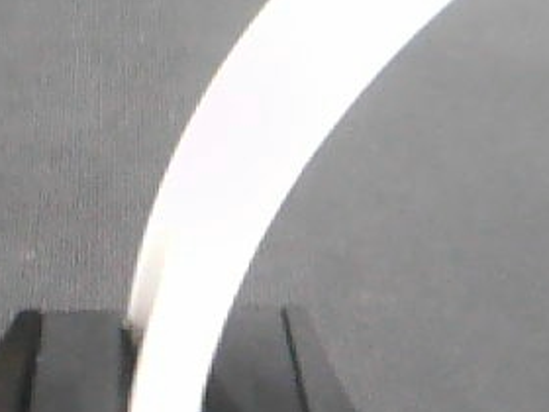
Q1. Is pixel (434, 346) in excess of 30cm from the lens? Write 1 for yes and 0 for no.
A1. 1

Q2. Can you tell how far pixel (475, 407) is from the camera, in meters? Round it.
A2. About 0.45m from the camera.

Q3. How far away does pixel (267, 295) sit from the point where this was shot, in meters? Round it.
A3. I'd estimate 0.47m.

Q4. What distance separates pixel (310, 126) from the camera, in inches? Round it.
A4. That's 4in.

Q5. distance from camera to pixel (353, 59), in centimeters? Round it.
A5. About 9cm from the camera.

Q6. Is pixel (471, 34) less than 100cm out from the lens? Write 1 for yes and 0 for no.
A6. 1

